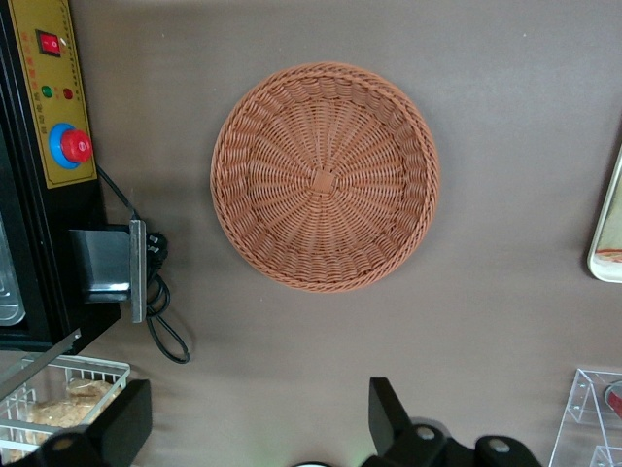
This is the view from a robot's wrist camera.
the basket at (325, 162) - width ... 291 mm
lens-to-basket at (325, 162) distance ... 518 mm
